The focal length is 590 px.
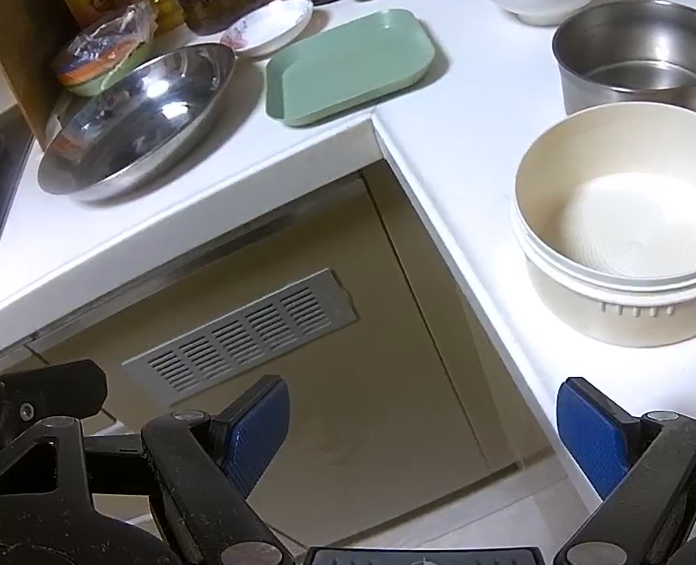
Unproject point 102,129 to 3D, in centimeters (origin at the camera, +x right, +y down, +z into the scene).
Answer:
(-25.6, -15.2, 55.8)

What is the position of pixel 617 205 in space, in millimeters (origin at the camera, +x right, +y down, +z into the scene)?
(143, -40, 290)

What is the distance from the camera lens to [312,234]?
0.504m

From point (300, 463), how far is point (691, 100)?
64.6 centimetres

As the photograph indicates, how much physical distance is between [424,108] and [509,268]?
0.535 ft

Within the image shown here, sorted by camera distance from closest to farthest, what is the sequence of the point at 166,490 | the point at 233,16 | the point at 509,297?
1. the point at 166,490
2. the point at 509,297
3. the point at 233,16

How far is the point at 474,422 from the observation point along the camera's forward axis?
0.814 metres

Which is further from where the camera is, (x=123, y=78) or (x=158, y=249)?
(x=123, y=78)

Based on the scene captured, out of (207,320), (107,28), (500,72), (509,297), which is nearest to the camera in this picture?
(509,297)

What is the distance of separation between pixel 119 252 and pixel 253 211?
0.367ft

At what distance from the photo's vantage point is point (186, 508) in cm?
7.1

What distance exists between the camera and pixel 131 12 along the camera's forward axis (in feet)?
1.933

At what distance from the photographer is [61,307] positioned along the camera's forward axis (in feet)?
1.500

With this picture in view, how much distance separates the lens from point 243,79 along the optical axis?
1.751ft

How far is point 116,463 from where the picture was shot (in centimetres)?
8.8

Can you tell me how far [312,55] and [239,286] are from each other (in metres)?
0.220

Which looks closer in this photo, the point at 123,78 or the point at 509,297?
the point at 509,297

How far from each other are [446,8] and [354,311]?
0.998ft

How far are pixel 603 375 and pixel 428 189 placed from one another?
160mm

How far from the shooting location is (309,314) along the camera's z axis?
57.1 cm

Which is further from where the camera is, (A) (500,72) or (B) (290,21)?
(B) (290,21)

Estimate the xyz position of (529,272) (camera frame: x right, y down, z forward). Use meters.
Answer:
(0.089, -0.004, 0.282)

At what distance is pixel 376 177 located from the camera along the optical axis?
483 mm
